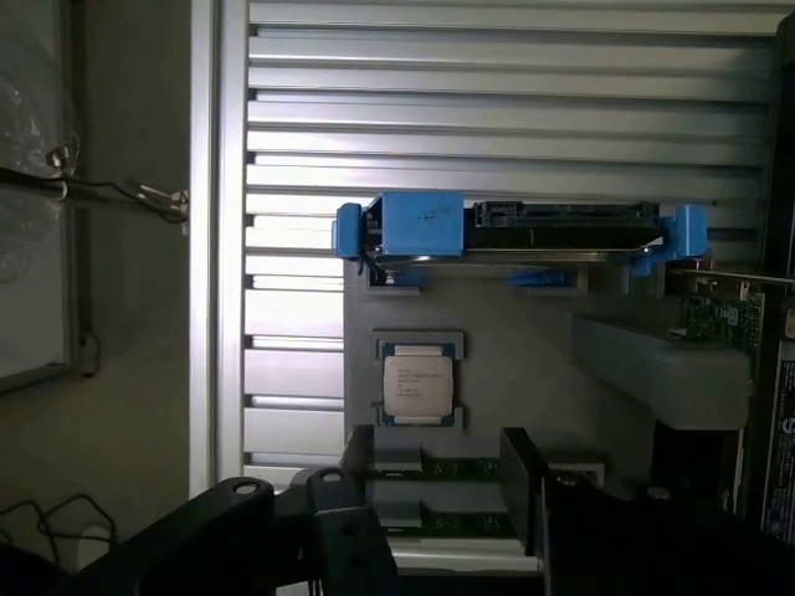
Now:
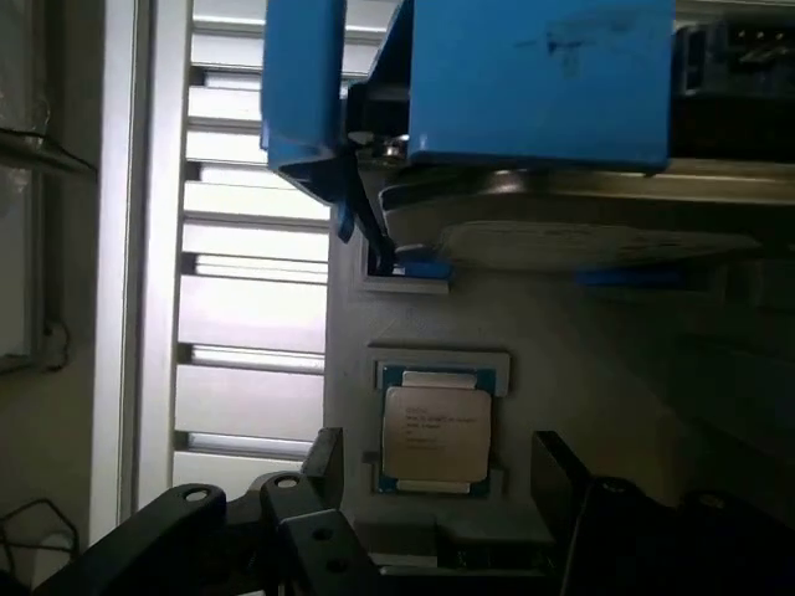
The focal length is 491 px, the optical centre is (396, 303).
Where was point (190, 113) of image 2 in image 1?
[248, 182]
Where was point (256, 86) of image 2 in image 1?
[290, 162]
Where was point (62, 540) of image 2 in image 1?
[101, 531]
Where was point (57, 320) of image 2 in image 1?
[90, 333]
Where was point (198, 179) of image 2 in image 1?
[253, 225]
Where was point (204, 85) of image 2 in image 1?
[255, 162]
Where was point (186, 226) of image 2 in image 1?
[248, 257]
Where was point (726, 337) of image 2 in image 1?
[606, 315]
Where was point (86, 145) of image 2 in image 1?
[110, 172]
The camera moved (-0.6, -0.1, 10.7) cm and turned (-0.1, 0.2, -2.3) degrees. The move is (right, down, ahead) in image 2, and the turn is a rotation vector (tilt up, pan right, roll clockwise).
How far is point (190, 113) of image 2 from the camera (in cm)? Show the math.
Same point in image 1: (248, 182)
Lens distortion: small
Without the rotation = (248, 182) rotated by (0.1, -0.2, 2.3) degrees = (251, 175)
Shift in y = 175 - 113 = 62 px
Pixels from centre = 175 - 303 = -128 px
Depth = (focal length * move down - pixels from centre * move ahead) / shift = (491 * (-0.1) - (-128) * 10.7) / 62 = (-49.1 - (-1369.6)) / 62 = 1320.5 / 62 = 21.3 cm
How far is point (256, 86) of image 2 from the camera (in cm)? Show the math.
Same point in image 1: (290, 162)
Lens distortion: small
Without the rotation = (290, 162) rotated by (0.1, -0.2, 2.3) degrees = (294, 157)
Shift in y = 157 - 86 = 71 px
Pixels from centre = 157 - 303 = -146 px
Depth = (focal length * move down - pixels from centre * move ahead) / shift = (491 * (-0.1) - (-146) * 10.7) / 71 = (-49.1 - (-1562.2)) / 71 = 1513.1 / 71 = 21.3 cm
